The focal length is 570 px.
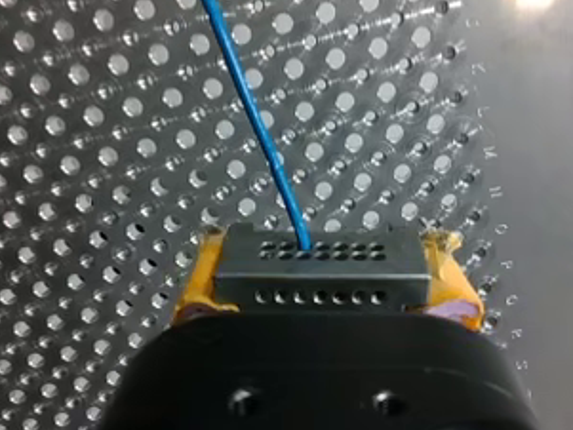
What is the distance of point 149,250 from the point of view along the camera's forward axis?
30.2 centimetres

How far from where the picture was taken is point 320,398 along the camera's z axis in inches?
3.05

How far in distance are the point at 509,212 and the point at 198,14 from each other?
0.576 ft

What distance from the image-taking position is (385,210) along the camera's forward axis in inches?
11.15

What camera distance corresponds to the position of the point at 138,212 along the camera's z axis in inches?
11.64

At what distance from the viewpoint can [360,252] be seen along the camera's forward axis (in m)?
0.14

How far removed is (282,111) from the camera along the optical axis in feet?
0.89

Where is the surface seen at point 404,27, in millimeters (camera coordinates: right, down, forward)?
(53, -84, 255)

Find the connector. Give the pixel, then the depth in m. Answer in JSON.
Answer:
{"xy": [318, 269], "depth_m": 0.130}

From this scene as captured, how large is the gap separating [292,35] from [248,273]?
0.17 meters

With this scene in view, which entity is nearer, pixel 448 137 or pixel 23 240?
pixel 448 137

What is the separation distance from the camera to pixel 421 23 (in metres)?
0.25

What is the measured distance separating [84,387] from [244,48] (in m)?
0.21

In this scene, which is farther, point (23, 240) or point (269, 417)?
point (23, 240)

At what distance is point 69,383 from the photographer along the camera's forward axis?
333mm

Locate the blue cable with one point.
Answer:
(252,107)

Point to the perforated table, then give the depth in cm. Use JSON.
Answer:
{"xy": [61, 126], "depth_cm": 28.6}

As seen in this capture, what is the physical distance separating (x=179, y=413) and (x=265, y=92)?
0.21 metres

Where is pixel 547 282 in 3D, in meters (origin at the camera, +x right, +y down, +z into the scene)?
(0.135, 0.035, 0.288)

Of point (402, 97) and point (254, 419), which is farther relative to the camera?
point (402, 97)
